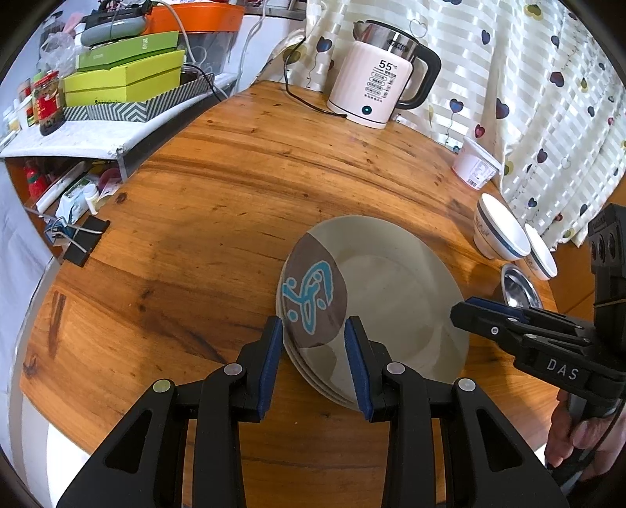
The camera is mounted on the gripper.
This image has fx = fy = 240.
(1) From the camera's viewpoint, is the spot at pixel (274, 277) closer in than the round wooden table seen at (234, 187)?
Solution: yep
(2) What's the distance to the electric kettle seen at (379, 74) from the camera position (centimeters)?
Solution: 34.6 cm
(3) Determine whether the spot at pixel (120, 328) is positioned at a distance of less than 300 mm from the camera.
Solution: yep
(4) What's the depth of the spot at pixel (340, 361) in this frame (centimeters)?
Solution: 12.5 cm
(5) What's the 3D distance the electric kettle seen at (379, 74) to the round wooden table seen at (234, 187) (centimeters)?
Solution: 37.7 cm
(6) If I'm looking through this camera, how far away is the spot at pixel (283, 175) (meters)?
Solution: 0.252 m
